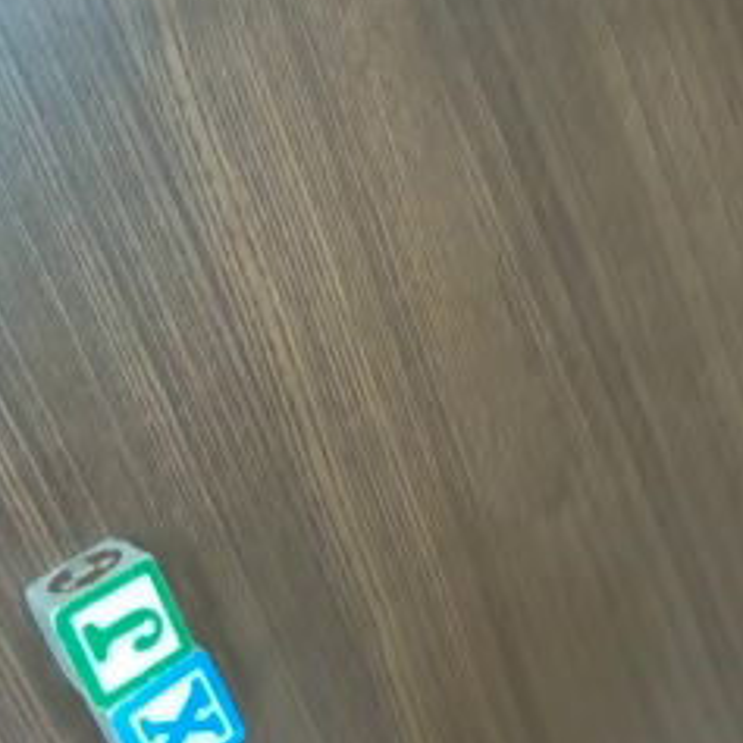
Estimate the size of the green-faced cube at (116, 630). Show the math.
Actual span ≈ 3.8 cm
Edge pixels: (75, 556), (145, 682)
Apparent span = √((145 − 75)² + (682 − 556)²) = 144 px
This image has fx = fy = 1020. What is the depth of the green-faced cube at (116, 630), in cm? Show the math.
Depth = focal length × actual span / apparent span = 1020 × 3.8 / 144 = 26.9 cm
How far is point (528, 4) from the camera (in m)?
0.378
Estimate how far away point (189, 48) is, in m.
0.309
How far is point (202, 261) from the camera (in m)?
0.308
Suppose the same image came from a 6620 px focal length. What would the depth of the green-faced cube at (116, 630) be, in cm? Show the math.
Depth = focal length × actual span / apparent span = 6620 × 3.8 / 144 = 174.7 cm
